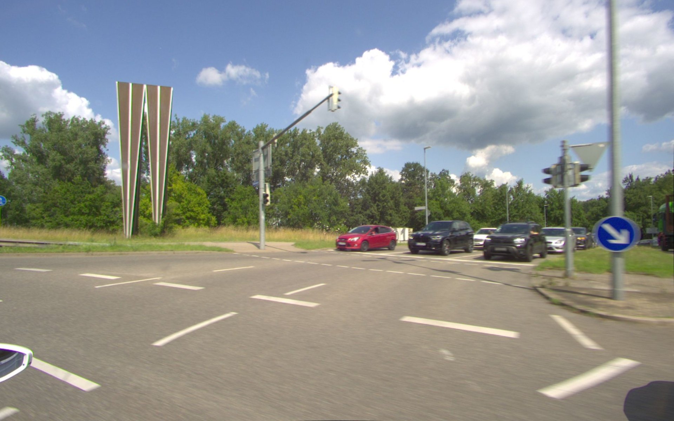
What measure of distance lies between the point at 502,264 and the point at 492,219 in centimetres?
6726

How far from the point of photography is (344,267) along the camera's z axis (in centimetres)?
1154

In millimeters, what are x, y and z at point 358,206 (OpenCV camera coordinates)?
(4077, -1881, 66362)

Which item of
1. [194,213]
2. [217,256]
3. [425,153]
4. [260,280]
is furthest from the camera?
[194,213]

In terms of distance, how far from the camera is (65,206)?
181 feet

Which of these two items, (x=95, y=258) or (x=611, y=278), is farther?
(x=95, y=258)

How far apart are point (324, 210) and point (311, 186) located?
486 cm

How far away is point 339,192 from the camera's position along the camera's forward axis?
256ft

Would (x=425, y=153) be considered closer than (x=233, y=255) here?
No

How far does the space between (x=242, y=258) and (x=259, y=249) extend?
14.3ft

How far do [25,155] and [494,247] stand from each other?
85.6m

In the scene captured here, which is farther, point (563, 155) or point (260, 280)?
point (563, 155)

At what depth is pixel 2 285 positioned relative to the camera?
7819mm

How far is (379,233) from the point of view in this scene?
19.8 metres

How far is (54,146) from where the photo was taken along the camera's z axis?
66.9 m

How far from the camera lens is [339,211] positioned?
211 feet

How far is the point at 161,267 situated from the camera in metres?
10.7

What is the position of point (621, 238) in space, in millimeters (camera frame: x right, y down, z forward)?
(4867, 351, 5906)

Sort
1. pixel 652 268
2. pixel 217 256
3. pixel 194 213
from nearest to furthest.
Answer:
1. pixel 652 268
2. pixel 217 256
3. pixel 194 213

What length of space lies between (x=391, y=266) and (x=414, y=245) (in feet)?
20.0

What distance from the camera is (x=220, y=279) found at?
8645mm

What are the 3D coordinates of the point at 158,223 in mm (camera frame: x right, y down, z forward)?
(-13946, 499, 26788)

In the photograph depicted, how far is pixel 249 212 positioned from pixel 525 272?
55.2 m
